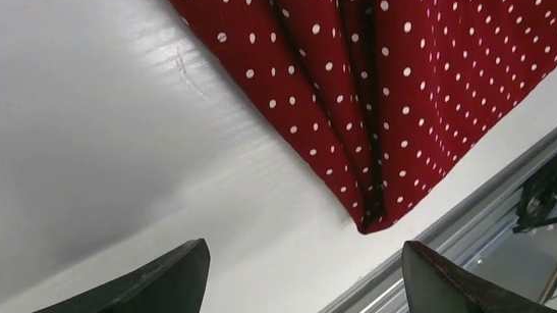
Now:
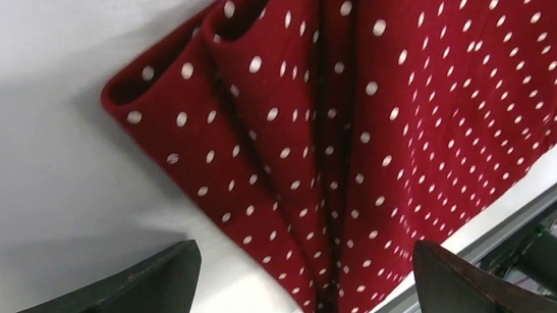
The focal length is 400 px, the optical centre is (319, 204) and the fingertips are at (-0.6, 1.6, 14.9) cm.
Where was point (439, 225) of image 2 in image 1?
[471, 119]
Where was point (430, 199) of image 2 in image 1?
[458, 89]
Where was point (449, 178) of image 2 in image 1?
[475, 69]
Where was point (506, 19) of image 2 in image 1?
out of view
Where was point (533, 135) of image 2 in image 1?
out of view
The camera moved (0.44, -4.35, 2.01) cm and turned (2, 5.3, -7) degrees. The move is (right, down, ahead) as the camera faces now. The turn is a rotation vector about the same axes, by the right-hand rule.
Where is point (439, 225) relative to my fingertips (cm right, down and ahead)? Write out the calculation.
Match in image 1: (471, 119)
Lens distortion: small
Without the rotation = (471, 119) rotated by (-2, -5.3, 7) degrees = (437, 152)
Shift in y = 152 - 225 = -73 px
Pixels from centre = 152 - 204 = -52 px
Depth = (focal length · move down - pixels from centre · move ahead) / shift = (400 · (-4.35) - (-52) · 2.01) / (-73) = (-1740 - (-104.52)) / (-73) = -1635.48 / (-73) = 22.4 cm
Right of the camera = (x - centre x) · depth / focal length = (439 - 319) · 22.4 / 400 = 6.7 cm
Down from the camera = (y - centre y) · depth / focal length = (225 - 204) · 22.4 / 400 = 1.2 cm
Offset = (right, down, depth) - fingertips = (6.7, 1.2, 22.4) - (-0.6, 1.6, 14.9) = (7.3, -0.4, 7.5) cm
Is that point where the fingertips would close? no
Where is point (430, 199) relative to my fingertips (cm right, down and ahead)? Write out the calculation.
Match in image 1: (458, 89)
Lens distortion: small
Without the rotation = (458, 89) rotated by (-2, -5.3, 7) degrees = (428, 122)
Shift in y = 122 - 199 = -77 px
Pixels from centre = 122 - 204 = -82 px
Depth = (focal length · move down - pixels from centre · move ahead) / shift = (400 · (-4.35) - (-82) · 2.01) / (-77) = (-1740 - (-164.82)) / (-77) = -1575.18 / (-77) = 20.5 cm
Right of the camera = (x - centre x) · depth / focal length = (430 - 319) · 20.5 / 400 = 5.7 cm
Down from the camera = (y - centre y) · depth / focal length = (199 - 204) · 20.5 / 400 = -0.3 cm
Offset = (right, down, depth) - fingertips = (5.7, -0.3, 20.5) - (-0.6, 1.6, 14.9) = (6.3, -1.9, 5.6) cm
Is that point where the fingertips would close? no
